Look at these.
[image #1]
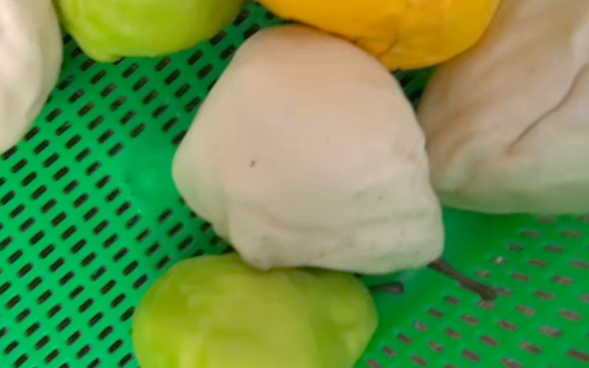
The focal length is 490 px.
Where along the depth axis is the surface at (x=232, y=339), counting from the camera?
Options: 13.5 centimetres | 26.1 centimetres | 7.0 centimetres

13.5 centimetres

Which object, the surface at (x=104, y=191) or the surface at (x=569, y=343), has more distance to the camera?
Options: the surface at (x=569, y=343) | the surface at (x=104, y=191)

the surface at (x=104, y=191)

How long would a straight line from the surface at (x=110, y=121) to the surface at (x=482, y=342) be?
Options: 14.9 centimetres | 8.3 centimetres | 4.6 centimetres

14.9 centimetres

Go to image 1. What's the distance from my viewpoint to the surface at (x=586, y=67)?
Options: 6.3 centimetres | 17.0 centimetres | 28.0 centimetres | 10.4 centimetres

17.0 centimetres

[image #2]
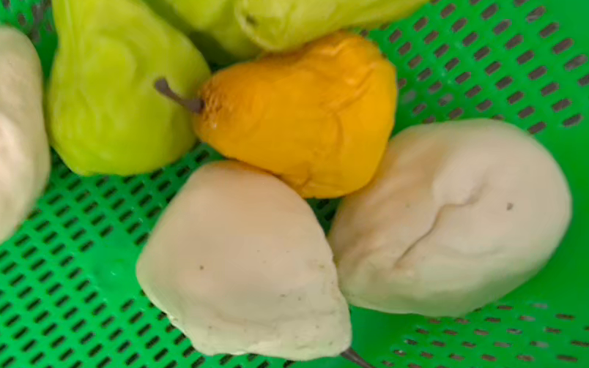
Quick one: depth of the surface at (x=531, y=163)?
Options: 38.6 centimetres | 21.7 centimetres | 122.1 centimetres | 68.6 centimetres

21.7 centimetres

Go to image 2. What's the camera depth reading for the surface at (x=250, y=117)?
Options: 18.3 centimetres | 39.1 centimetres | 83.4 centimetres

18.3 centimetres

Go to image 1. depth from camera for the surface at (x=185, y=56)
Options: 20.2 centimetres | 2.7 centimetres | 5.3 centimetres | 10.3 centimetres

20.2 centimetres

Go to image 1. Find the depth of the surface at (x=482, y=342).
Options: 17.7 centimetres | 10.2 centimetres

17.7 centimetres

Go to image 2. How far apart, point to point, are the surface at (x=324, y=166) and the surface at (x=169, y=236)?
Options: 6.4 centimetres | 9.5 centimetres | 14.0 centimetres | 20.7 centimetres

6.4 centimetres

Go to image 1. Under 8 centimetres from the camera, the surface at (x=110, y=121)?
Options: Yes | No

No

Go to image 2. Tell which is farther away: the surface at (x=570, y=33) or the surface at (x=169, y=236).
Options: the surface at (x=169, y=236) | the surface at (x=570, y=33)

the surface at (x=570, y=33)

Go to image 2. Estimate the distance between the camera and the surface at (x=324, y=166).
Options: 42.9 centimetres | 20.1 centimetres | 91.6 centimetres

20.1 centimetres

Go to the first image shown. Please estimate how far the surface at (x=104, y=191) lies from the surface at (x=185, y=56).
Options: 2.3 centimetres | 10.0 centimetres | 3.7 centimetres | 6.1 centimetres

6.1 centimetres

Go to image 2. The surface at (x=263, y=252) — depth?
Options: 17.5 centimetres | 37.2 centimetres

17.5 centimetres

